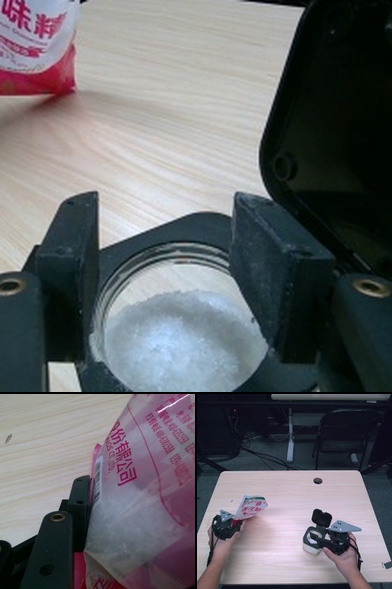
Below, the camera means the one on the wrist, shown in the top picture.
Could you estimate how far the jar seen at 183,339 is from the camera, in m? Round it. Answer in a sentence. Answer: Along the camera's viewing axis, the jar seen at 183,339 is 0.14 meters out.
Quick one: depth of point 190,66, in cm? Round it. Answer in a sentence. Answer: Seen from the camera, point 190,66 lies at a depth of 42 centimeters.
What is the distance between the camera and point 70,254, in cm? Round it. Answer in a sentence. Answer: Point 70,254 sits 7 centimeters from the camera.
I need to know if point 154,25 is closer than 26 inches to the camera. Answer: yes
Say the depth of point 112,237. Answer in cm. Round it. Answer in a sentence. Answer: Measured from the camera, point 112,237 is 25 centimeters away.
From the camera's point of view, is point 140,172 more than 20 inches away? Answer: no
